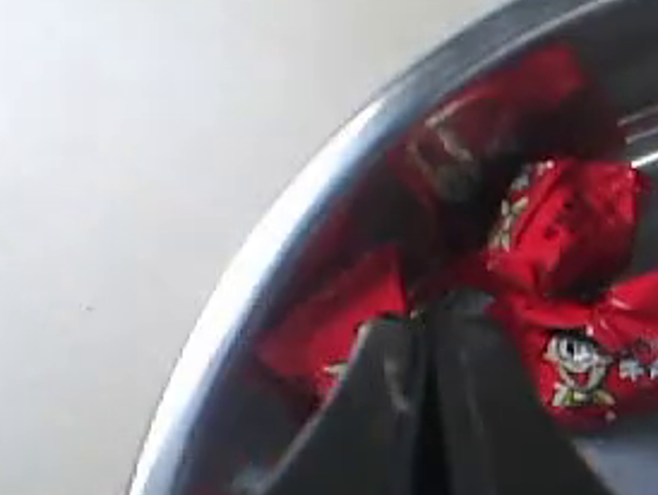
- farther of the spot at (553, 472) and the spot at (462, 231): the spot at (462, 231)
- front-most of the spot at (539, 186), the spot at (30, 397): the spot at (539, 186)
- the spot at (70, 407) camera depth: 24 centimeters
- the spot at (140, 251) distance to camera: 24 centimeters
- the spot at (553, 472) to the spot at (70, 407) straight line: 17 centimeters
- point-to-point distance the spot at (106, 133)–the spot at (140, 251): 3 centimeters
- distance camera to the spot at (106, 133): 25 centimeters
